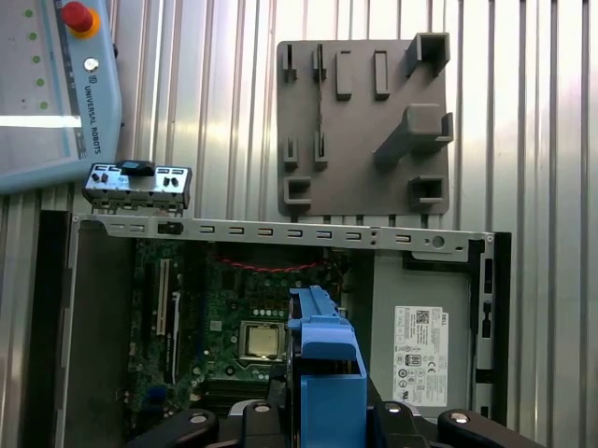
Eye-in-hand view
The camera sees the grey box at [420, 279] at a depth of 291 millimetres.
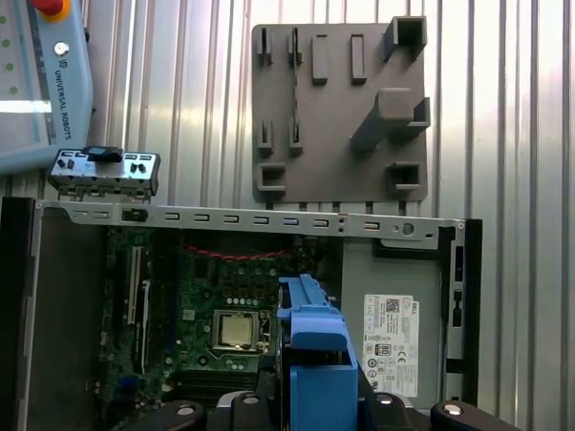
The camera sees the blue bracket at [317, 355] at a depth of 120 millimetres.
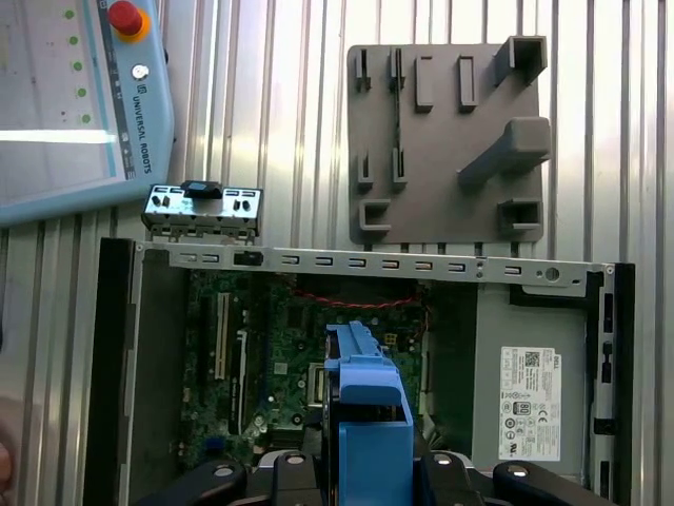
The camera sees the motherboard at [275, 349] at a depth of 425 millimetres.
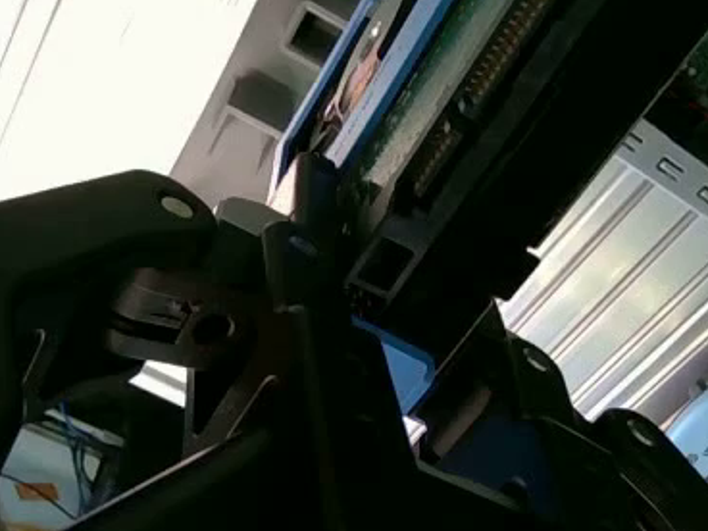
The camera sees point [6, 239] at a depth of 91 millimetres.
